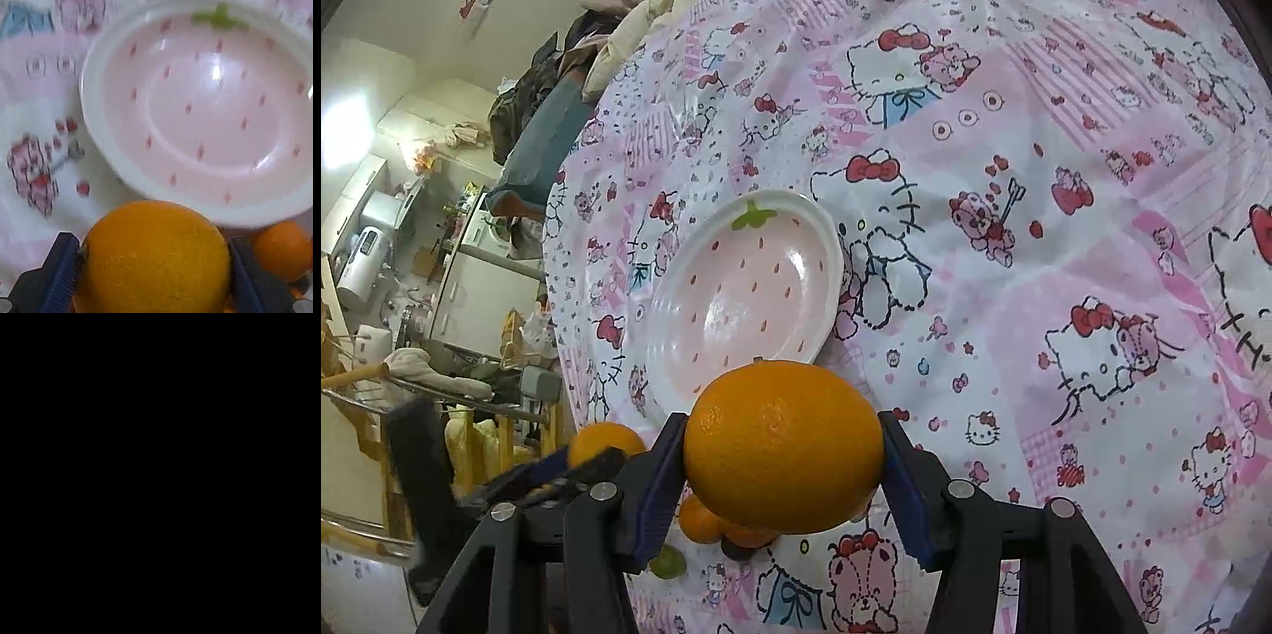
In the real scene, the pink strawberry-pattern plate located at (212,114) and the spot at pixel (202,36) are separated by 3.0 inches, point to point.
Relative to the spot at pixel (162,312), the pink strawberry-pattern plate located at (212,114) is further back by 6.1 inches.
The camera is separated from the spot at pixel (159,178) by 8.3 inches.
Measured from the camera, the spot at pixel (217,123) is 9.7 inches away.
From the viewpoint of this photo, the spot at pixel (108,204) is 8.1 inches away.
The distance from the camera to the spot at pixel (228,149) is 9.4 inches.
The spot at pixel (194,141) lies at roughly 9.3 inches from the camera.
